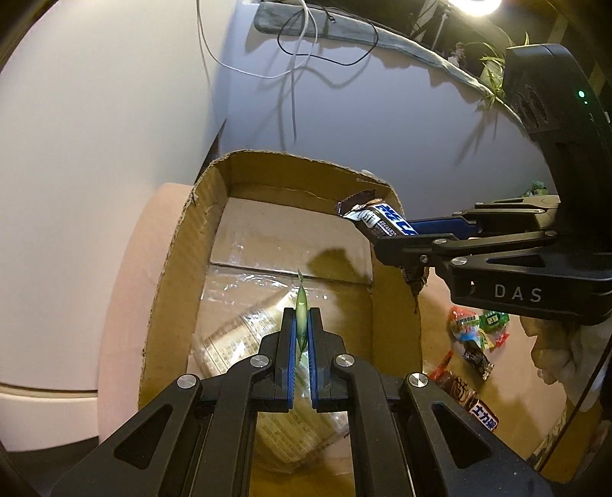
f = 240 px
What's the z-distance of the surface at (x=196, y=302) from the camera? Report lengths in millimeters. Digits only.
171
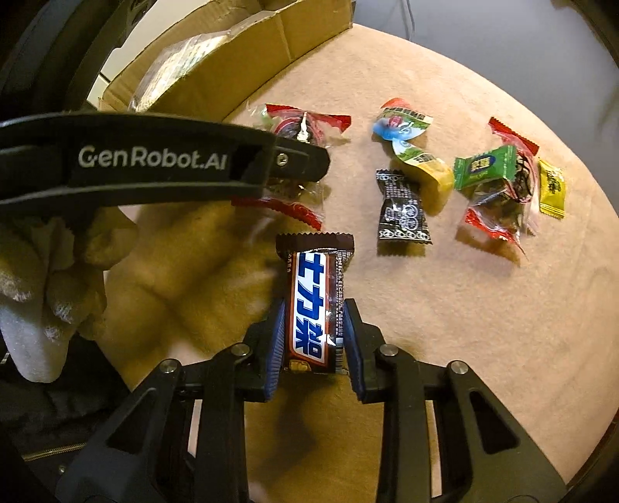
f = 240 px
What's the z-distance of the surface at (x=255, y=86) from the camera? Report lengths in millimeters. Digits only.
152
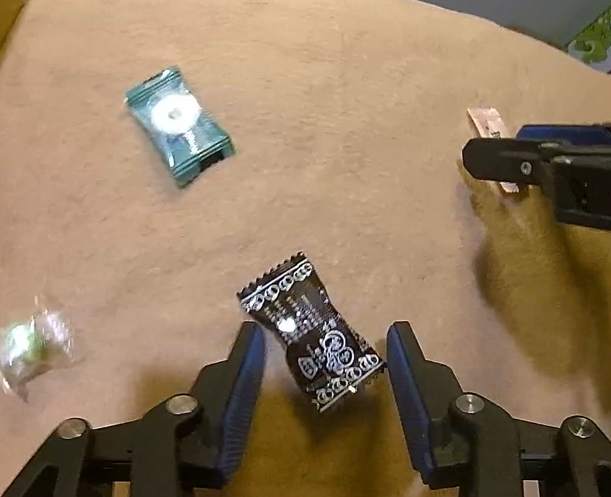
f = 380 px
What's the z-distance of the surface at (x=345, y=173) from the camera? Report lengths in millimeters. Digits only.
147
